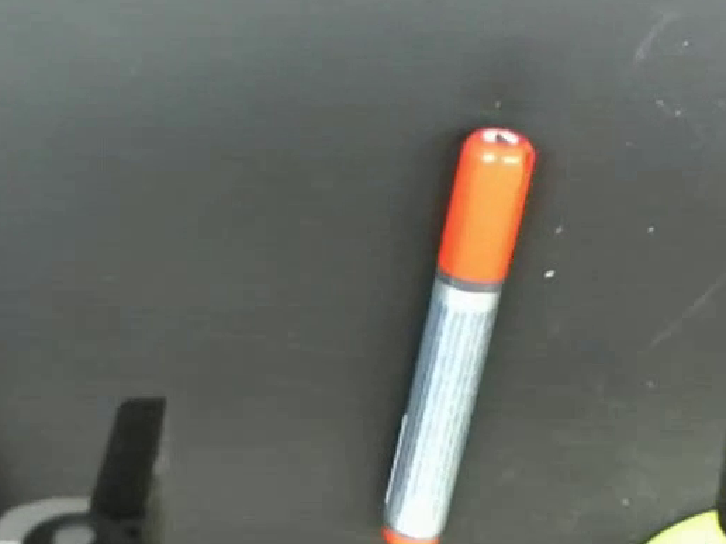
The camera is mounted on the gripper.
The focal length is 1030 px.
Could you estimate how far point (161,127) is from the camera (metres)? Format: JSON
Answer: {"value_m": 0.269}
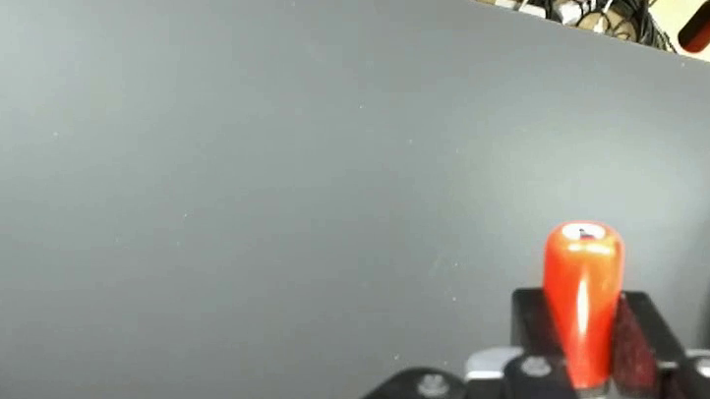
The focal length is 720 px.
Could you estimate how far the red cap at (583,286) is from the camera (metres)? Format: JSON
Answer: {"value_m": 0.154}
